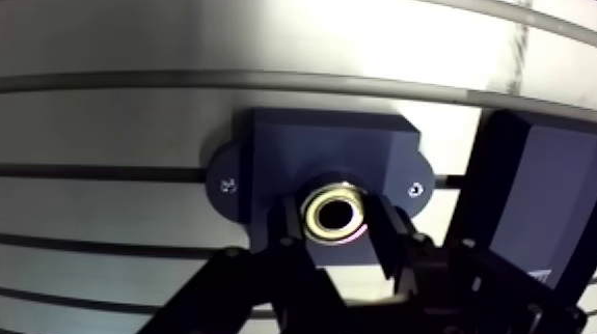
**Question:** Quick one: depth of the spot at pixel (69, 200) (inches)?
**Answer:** 7.6 in.

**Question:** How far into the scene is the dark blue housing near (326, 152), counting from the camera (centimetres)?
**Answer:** Depth: 17.4 cm.

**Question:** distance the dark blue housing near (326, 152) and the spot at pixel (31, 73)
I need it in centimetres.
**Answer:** Around 14.9 cm.

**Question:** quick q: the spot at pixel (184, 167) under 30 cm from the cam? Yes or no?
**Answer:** Yes.

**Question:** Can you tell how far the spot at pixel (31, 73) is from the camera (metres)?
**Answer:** It's about 0.161 m away.

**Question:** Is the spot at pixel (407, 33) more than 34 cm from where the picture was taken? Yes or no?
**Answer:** No.

